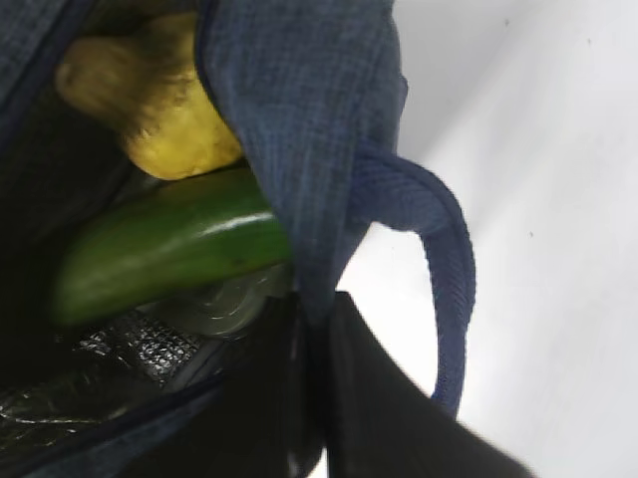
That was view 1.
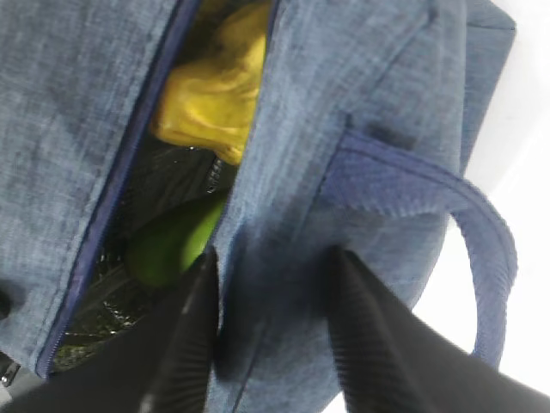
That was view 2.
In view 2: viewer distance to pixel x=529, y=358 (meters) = 0.229
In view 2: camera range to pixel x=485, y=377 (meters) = 0.065
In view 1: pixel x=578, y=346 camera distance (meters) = 0.308
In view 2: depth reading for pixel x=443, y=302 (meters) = 0.249
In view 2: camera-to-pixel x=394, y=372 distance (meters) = 0.067
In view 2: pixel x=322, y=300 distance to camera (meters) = 0.120
